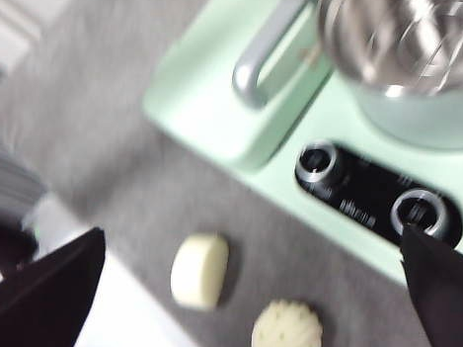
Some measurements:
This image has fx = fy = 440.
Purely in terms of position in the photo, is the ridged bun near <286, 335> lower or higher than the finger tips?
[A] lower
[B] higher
A
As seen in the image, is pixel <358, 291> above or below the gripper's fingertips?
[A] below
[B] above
A
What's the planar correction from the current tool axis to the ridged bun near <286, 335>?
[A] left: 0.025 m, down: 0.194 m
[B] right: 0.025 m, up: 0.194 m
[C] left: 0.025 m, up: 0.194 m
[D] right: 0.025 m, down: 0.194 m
D
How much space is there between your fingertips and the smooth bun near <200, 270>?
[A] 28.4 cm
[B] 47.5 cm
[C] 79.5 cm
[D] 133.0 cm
A
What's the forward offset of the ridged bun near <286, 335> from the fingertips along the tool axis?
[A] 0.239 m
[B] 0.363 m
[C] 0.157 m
C
